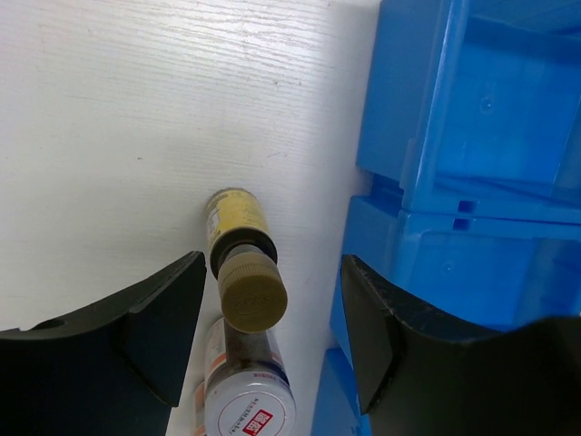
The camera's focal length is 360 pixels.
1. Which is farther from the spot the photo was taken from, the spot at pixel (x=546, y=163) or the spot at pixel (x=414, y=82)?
The spot at pixel (x=546, y=163).
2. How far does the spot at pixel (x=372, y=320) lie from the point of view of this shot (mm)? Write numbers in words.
Ninety-one millimetres.
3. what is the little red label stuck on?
the round white top
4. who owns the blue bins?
i can't tell who owns them from the photo.
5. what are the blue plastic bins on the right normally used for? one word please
storage
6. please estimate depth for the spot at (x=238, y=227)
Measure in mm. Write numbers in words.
One hundred ninety millimetres.
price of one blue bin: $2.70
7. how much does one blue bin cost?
$2.70 each
